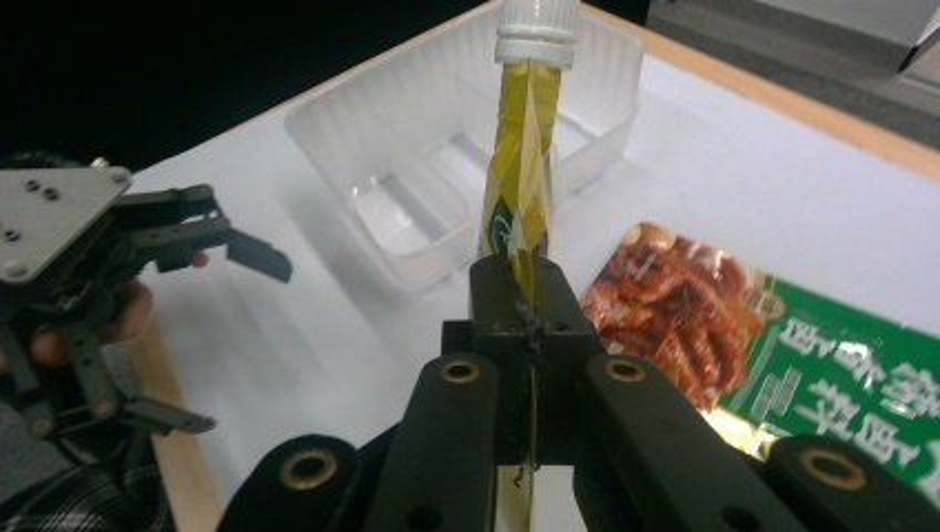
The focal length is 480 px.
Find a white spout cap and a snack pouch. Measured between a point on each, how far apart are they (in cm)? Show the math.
White spout cap: at (537, 32), depth ≈ 10.8 cm
Snack pouch: at (788, 362), depth ≈ 26.6 cm
Offset in the image plane ≈ 19.4 cm
Depth offset = 26.6 − 10.8 = 15.8 cm
Total distance = √(offset in the image plane² + depth offset²) = √(19.4² + 15.8²) = 25.0 cm
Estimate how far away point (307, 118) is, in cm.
34.8
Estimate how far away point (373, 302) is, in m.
0.342
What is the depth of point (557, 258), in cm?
34.5
